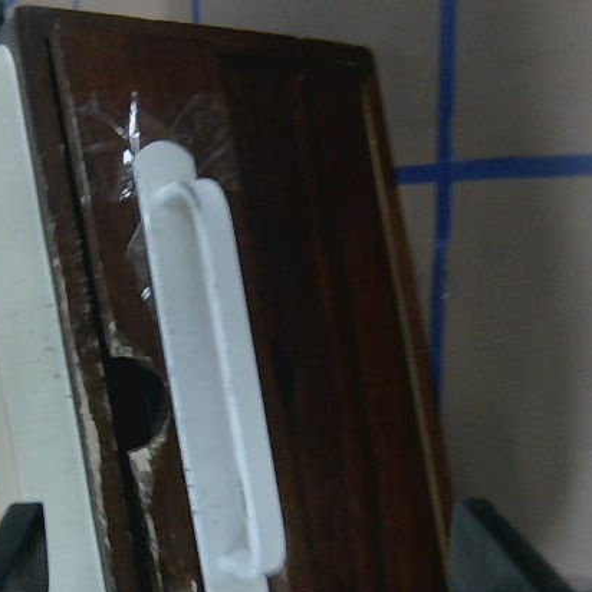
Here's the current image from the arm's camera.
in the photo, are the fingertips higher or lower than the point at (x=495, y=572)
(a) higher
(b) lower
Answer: a
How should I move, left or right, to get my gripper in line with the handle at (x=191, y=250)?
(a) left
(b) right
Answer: a
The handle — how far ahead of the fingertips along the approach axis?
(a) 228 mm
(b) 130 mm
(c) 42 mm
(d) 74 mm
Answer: b
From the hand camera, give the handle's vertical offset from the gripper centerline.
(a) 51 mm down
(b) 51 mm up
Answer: b
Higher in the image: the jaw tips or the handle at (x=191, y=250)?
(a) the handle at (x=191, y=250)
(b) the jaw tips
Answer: a
